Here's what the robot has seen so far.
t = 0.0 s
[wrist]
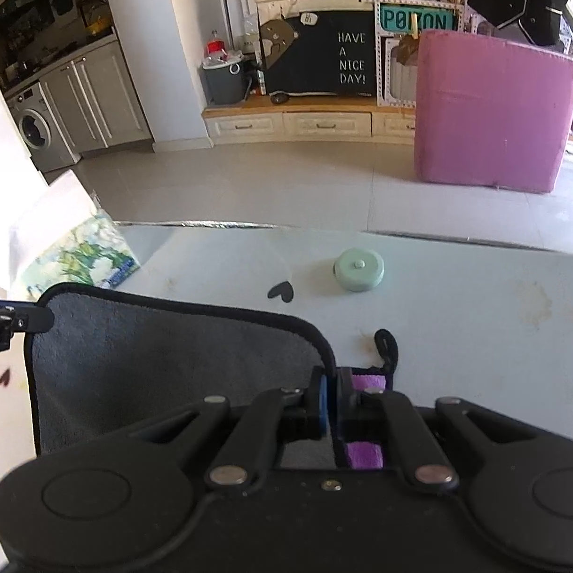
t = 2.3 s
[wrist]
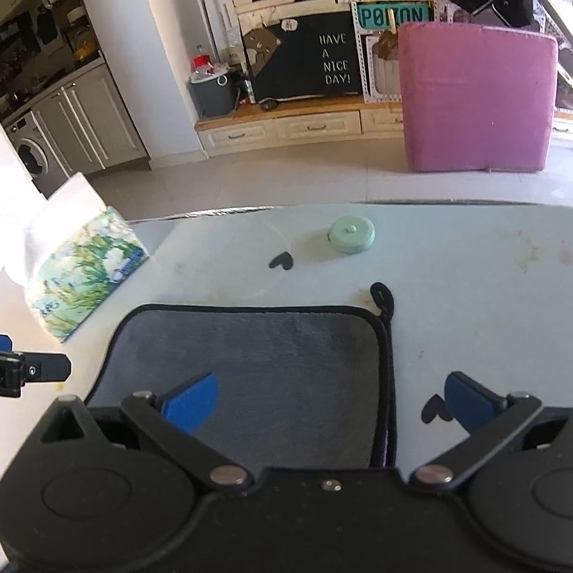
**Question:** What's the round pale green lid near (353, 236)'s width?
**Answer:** It measures about 53 mm.

